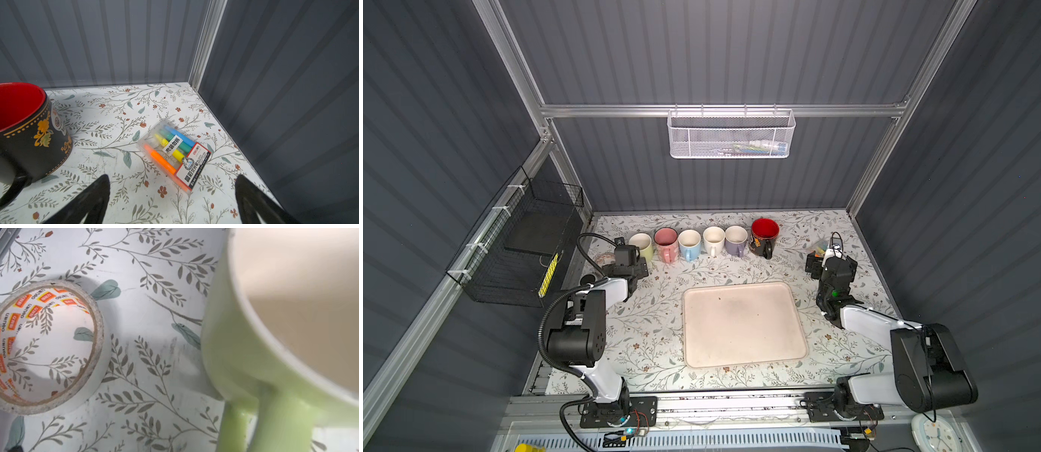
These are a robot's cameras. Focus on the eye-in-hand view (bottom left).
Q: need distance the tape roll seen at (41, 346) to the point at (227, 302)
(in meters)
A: 0.149 m
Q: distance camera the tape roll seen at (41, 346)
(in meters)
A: 0.160 m
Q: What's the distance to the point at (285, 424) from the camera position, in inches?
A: 2.7 in
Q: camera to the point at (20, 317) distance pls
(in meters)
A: 0.156 m
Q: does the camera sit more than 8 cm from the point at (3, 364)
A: yep
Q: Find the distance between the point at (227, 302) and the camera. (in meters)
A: 0.076 m
